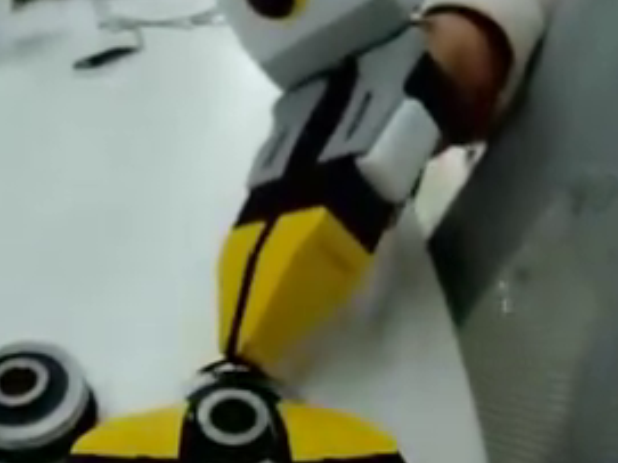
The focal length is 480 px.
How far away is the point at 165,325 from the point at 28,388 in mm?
65

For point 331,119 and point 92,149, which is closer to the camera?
point 331,119

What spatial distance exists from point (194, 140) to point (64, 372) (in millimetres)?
243

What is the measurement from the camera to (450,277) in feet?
0.807

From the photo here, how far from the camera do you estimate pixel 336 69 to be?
194 millimetres

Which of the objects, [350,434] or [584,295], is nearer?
[350,434]

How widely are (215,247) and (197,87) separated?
294 millimetres

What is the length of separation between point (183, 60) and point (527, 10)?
47.3 centimetres

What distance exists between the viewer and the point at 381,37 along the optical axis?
180mm

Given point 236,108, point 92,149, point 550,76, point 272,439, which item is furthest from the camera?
point 236,108

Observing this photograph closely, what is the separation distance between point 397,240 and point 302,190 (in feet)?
0.343

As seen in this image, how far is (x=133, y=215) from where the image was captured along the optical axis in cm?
24.8

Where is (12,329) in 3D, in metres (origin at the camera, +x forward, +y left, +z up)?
(0.163, 0.114, -0.042)

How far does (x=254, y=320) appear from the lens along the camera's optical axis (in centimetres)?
14.5

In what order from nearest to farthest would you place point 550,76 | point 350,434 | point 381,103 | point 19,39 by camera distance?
point 350,434 → point 381,103 → point 550,76 → point 19,39

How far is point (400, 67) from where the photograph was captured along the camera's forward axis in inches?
6.52

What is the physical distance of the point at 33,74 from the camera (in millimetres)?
511

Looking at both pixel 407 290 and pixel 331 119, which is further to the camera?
pixel 407 290

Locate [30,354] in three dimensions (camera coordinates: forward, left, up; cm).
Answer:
(13.4, 8.7, -4.2)

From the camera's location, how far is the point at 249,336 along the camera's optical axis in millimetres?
144

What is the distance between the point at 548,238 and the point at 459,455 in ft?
0.330

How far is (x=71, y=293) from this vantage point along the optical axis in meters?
0.189

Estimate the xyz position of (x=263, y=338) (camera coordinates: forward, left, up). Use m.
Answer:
(0.146, 0.013, -0.033)
